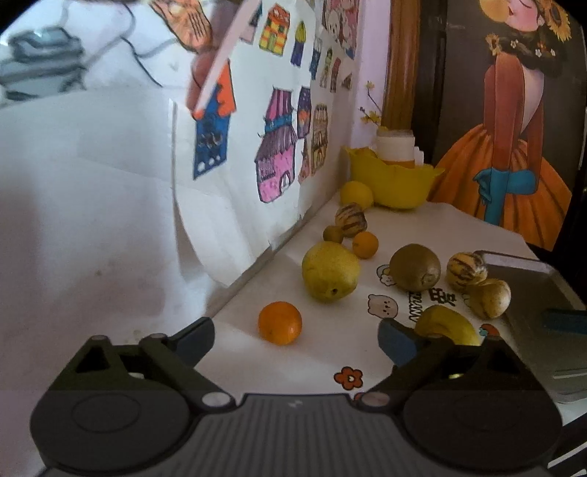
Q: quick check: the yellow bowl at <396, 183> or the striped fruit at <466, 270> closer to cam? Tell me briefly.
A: The striped fruit is nearer.
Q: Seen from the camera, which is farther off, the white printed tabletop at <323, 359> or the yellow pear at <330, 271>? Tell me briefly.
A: The yellow pear is the farther one.
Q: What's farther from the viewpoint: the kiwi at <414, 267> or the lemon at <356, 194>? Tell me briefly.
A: The lemon, by depth.
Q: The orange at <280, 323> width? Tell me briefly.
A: 34 mm
